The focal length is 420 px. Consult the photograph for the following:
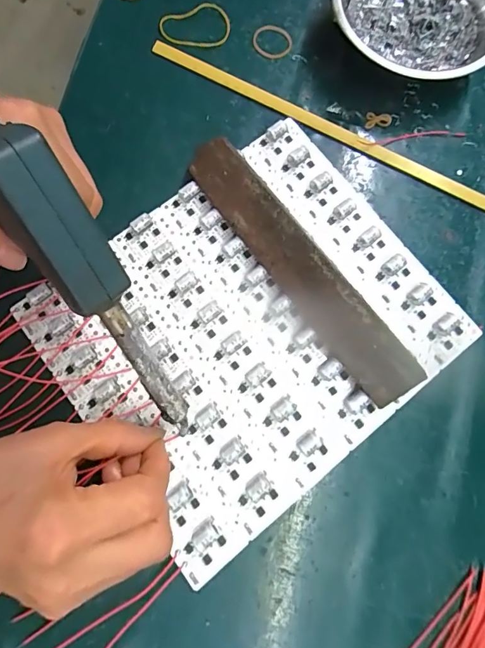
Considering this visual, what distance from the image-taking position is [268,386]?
280 millimetres

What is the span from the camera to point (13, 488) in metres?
0.198

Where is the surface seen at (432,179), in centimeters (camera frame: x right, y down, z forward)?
(14.0, -10.7, 30.1)

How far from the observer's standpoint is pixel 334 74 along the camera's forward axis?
307 millimetres

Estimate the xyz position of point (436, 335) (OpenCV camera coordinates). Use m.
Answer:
(0.129, 0.005, 0.289)

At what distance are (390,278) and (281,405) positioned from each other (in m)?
0.114

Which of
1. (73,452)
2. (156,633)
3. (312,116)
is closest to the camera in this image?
(73,452)

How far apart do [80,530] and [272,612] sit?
0.458 ft

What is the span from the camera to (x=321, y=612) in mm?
273

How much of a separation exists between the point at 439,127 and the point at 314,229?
131 mm

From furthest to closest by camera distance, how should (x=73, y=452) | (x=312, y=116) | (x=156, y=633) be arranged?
1. (x=312, y=116)
2. (x=156, y=633)
3. (x=73, y=452)

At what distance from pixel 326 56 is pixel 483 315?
225 mm

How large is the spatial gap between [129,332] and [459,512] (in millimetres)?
229

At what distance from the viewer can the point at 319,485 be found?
0.913 feet

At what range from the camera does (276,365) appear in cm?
28.2

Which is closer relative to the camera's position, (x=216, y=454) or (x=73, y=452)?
(x=73, y=452)

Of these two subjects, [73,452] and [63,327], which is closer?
[73,452]

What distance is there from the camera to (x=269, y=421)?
277 millimetres

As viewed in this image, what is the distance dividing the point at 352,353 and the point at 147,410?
0.436 feet

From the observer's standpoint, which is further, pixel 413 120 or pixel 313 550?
pixel 413 120

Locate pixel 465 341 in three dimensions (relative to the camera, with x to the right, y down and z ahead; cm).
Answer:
(14.8, 1.0, 29.0)

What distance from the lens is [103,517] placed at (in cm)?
19.8

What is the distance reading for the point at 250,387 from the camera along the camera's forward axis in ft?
0.913
